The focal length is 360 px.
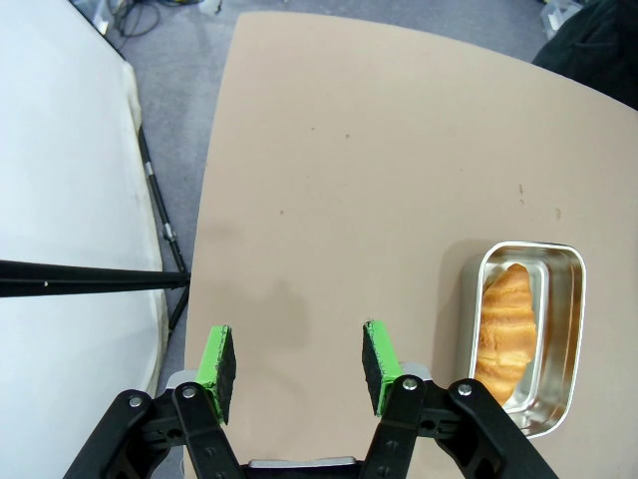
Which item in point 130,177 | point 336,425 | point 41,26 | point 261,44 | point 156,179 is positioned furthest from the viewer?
point 156,179

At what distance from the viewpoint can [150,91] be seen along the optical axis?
123.4cm

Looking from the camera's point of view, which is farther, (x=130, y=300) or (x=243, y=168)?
(x=130, y=300)

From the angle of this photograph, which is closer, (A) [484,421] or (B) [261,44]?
(A) [484,421]

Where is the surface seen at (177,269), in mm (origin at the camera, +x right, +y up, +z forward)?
(-450, -76, 1159)

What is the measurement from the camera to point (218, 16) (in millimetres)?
1261

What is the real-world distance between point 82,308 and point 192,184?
2.031 ft

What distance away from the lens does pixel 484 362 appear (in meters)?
0.280

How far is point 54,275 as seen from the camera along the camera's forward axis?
0.453m

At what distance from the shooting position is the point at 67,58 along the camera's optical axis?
0.781 meters

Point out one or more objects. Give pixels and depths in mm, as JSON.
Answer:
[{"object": "croissant", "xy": [503, 329], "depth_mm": 279}]

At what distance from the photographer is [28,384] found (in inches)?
18.91

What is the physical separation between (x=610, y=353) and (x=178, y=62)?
1.550 metres

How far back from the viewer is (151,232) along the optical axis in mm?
1130

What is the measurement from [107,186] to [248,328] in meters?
0.847

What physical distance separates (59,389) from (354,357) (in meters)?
0.632

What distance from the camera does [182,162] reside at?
120.7 centimetres

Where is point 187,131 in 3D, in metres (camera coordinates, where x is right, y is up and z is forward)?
(-0.450, 0.421, 1.219)
